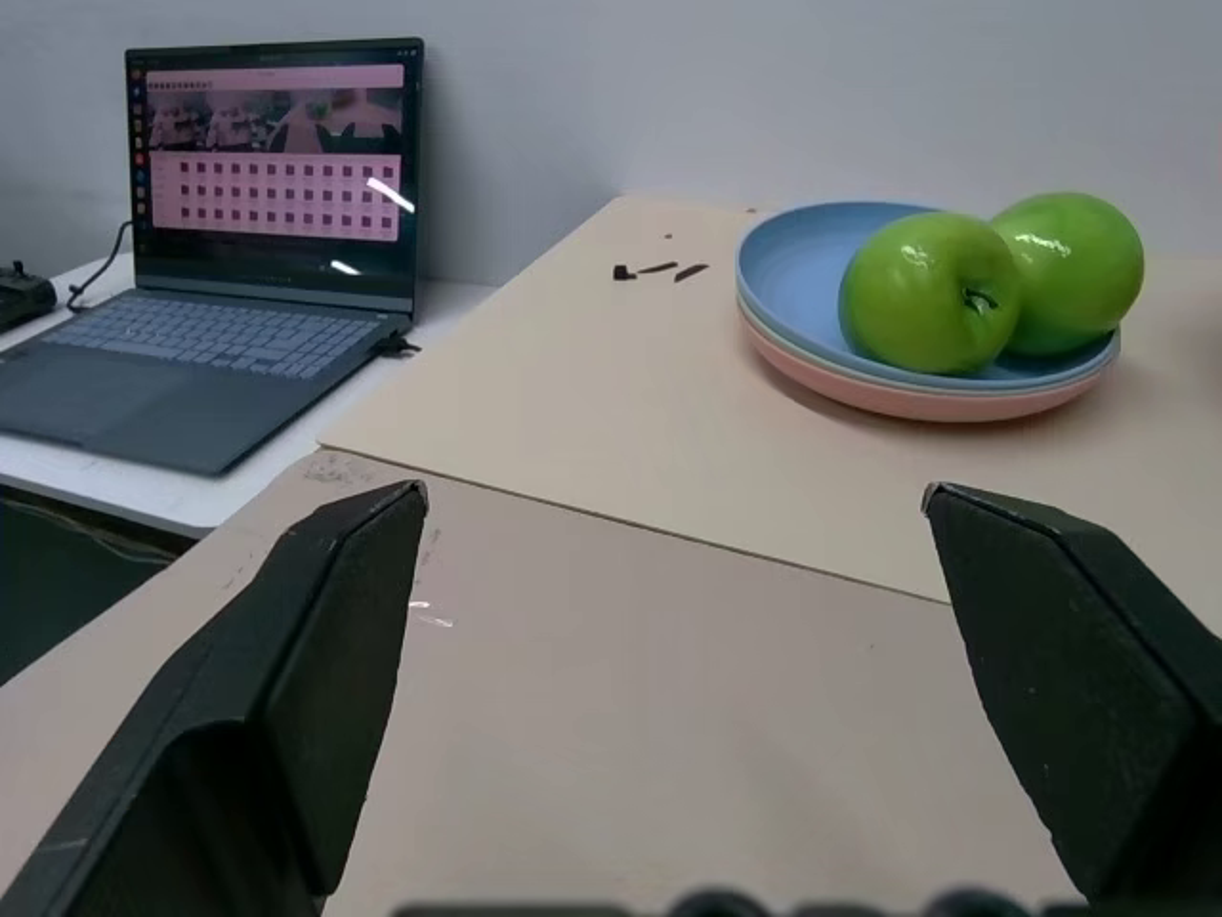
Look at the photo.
Let me know the depth of the apples located at (986,283). (in centimetres) Round it.
Answer:
31 cm
Let's figure out how wide the apples located at (986,283) is. (in centimetres) Round it.
Answer:
8 cm
